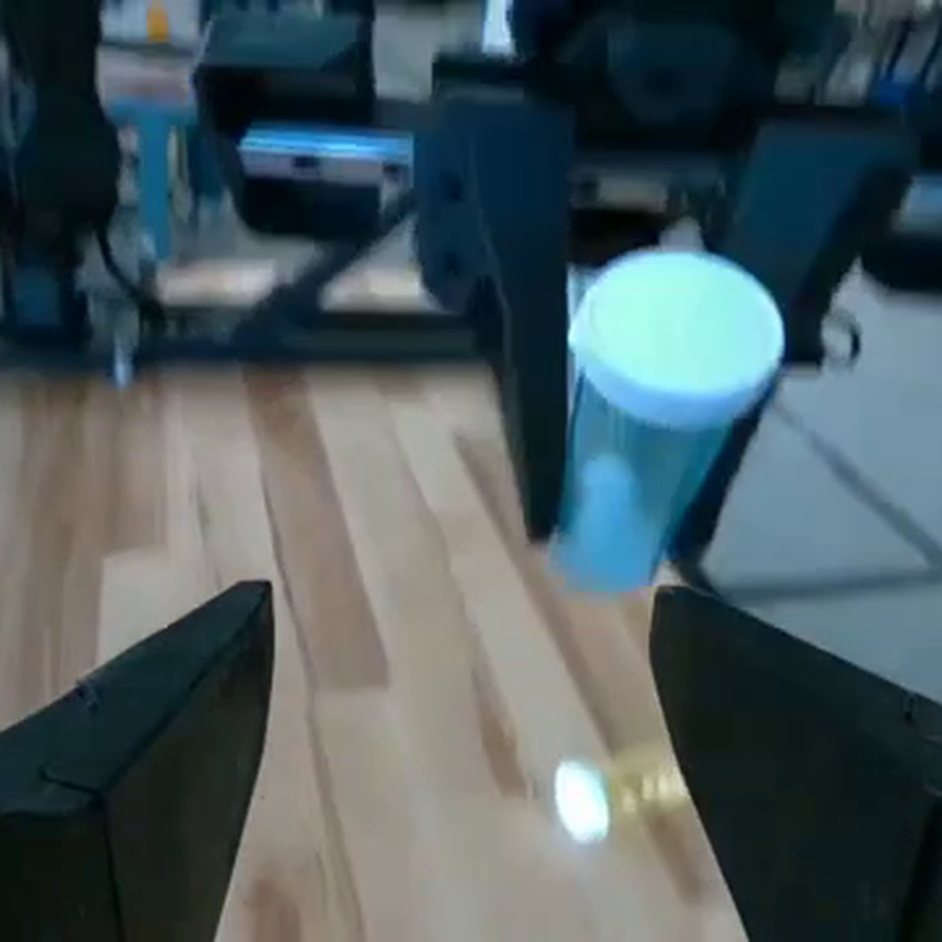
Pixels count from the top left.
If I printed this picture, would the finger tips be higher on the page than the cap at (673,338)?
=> no
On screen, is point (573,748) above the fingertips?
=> no
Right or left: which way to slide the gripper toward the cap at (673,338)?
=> right
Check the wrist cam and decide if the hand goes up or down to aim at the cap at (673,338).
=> up
